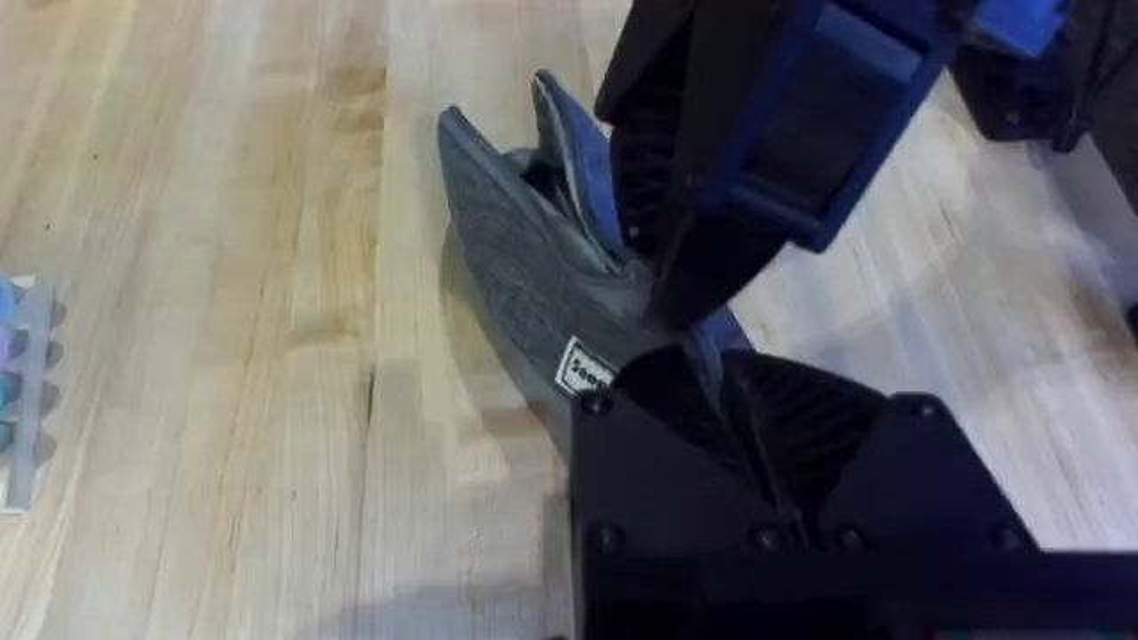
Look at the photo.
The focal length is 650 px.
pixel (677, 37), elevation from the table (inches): 7.7
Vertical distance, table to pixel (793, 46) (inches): 8.9
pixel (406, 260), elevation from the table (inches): 0.0
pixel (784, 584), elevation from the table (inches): 9.2
